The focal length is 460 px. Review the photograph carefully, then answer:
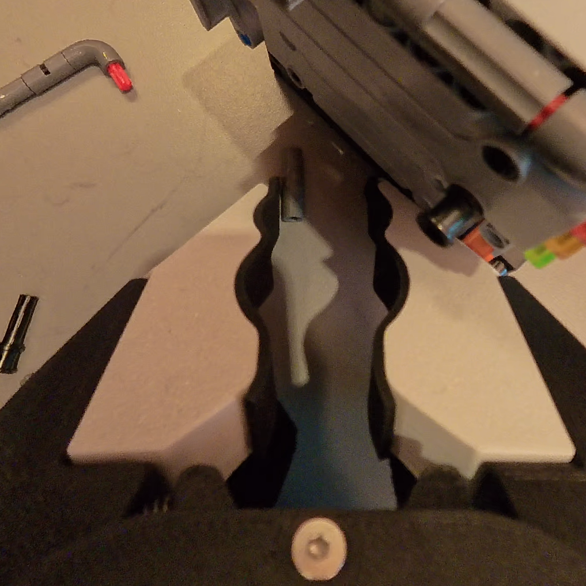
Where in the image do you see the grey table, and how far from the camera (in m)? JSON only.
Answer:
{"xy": [41, 184], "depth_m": 0.163}

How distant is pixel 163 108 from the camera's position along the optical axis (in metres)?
0.161

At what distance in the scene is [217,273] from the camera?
96 millimetres

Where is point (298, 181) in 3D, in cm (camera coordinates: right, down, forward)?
(0.2, -3.8, 15.1)

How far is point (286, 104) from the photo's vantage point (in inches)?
6.14

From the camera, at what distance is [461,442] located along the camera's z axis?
6.6 centimetres

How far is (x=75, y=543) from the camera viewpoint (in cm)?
5.6

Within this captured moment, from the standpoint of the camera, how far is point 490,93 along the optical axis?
4.7 cm

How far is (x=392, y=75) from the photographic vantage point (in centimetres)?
6.3

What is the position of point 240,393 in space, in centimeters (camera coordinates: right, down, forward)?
(-0.8, 1.4, 7.4)

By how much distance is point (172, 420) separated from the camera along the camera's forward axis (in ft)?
0.233

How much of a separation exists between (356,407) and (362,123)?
0.086 m

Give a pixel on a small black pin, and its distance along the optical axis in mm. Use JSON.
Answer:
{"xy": [291, 184], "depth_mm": 151}
